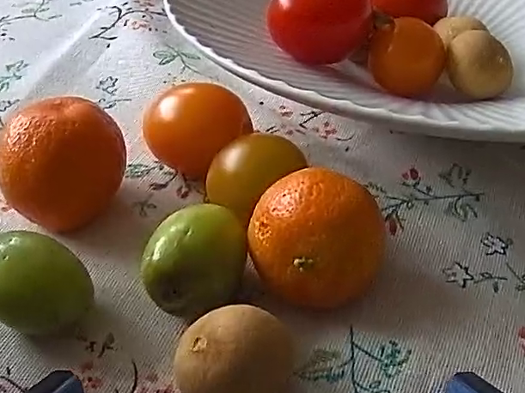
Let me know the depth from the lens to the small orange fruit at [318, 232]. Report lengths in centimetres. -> 16.1 centimeters
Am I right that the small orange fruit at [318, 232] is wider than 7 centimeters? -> no
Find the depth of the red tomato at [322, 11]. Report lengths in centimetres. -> 21.7 centimeters
